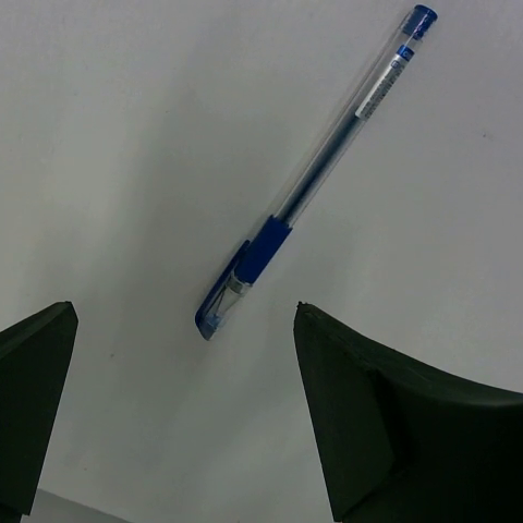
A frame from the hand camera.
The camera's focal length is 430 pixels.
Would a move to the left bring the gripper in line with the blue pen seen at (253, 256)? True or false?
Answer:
False
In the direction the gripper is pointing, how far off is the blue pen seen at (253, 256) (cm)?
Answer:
3 cm forward.
